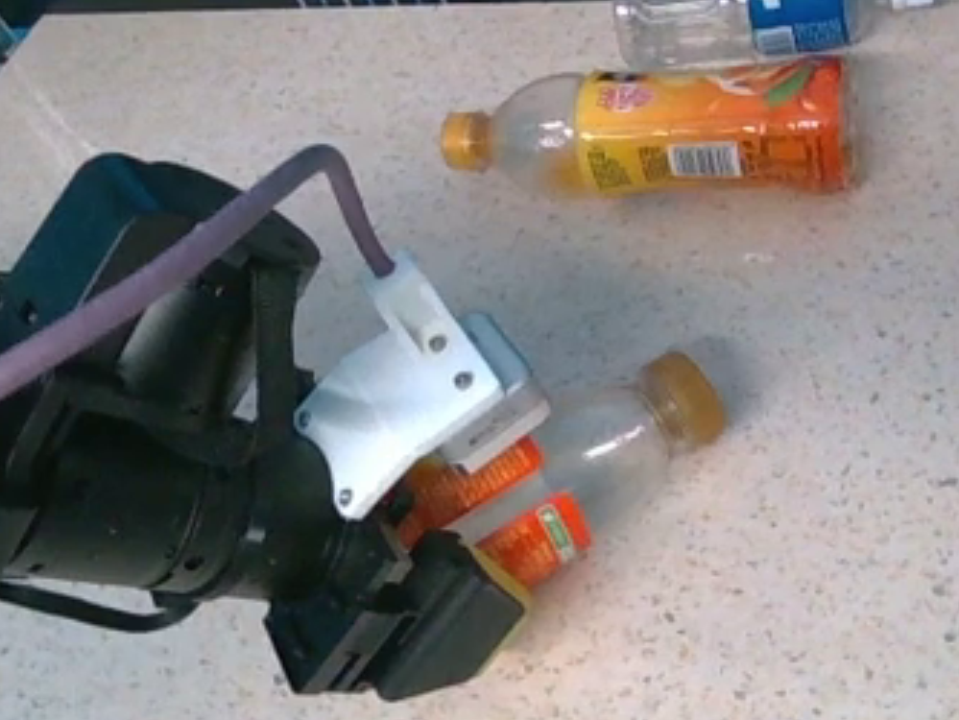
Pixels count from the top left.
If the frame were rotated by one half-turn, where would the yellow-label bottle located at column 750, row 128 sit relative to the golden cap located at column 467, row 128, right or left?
left
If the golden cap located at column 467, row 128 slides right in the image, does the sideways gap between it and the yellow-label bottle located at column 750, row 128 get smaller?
yes
